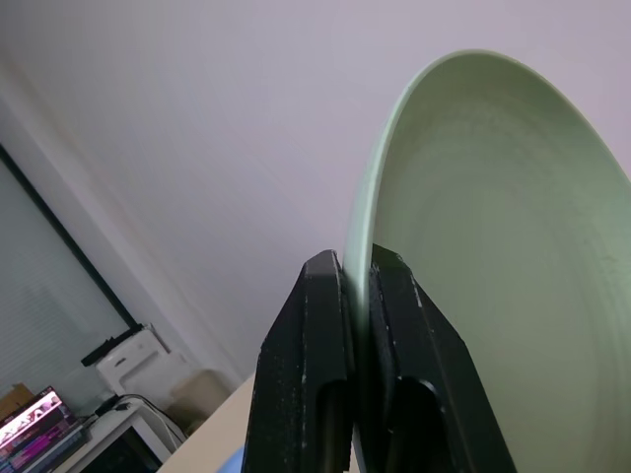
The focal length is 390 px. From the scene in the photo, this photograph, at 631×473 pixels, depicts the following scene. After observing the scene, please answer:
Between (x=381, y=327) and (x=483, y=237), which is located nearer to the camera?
(x=381, y=327)

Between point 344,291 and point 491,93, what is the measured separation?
12.4cm

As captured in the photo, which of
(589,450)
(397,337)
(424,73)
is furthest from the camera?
(589,450)

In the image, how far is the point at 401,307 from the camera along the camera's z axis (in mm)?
68

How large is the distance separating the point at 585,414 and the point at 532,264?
0.062 meters

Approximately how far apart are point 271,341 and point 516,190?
0.149 meters

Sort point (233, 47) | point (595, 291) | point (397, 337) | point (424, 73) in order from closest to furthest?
1. point (397, 337)
2. point (424, 73)
3. point (595, 291)
4. point (233, 47)

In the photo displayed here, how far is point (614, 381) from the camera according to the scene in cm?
16.7

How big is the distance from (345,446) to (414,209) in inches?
3.29

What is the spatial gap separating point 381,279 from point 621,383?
16.4cm

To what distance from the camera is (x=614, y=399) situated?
0.162 meters

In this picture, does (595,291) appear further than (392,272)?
Yes

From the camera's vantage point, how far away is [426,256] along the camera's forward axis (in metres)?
0.127

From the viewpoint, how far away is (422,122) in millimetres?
130

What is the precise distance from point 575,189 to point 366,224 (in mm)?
158

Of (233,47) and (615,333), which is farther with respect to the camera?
(233,47)

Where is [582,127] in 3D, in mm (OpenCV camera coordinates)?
(125, -50, 177)

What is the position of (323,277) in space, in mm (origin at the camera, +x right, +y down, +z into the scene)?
(3, 8, 74)

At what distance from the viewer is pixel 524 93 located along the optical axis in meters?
0.164

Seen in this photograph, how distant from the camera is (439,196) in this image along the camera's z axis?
0.456 ft

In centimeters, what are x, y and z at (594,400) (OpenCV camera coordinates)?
(11.7, 6.8, 15.9)

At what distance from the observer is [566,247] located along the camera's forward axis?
18.3 cm

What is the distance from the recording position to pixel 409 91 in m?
0.105
